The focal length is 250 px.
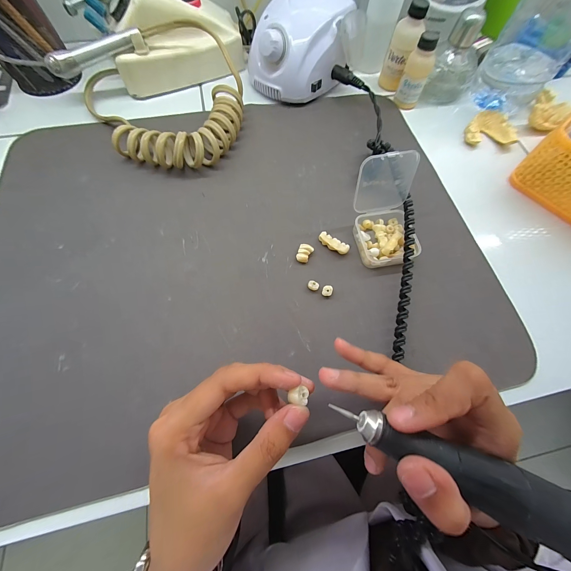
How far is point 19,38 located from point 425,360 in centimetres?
55.5

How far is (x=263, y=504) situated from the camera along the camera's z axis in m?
0.322

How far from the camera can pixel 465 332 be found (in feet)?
0.785

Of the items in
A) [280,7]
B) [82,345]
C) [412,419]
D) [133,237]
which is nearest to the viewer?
[412,419]

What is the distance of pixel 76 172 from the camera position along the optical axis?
285 mm

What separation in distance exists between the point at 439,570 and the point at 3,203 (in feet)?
1.593

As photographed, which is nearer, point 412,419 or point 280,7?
point 412,419

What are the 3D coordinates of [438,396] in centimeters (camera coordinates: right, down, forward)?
(7.3, 5.3, 12.0)

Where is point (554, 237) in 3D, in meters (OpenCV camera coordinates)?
(0.319, -0.057, 0.295)

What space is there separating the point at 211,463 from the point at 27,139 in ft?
1.342

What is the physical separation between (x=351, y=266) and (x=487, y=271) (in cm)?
14.1

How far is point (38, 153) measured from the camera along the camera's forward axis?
0.961 feet

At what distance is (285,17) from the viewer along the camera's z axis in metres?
0.290

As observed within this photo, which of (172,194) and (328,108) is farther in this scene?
(328,108)

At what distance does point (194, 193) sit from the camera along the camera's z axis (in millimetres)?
280

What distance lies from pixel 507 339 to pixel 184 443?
11.10 inches

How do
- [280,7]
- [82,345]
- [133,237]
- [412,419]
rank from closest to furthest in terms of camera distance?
[412,419] → [82,345] → [133,237] → [280,7]

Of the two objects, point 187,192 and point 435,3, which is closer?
point 187,192

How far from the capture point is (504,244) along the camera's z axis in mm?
350

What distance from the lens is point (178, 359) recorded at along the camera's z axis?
0.707 feet

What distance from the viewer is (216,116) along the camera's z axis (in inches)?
10.89

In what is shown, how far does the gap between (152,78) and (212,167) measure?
15.6 centimetres

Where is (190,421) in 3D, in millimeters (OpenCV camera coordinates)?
(-51, 73, 135)
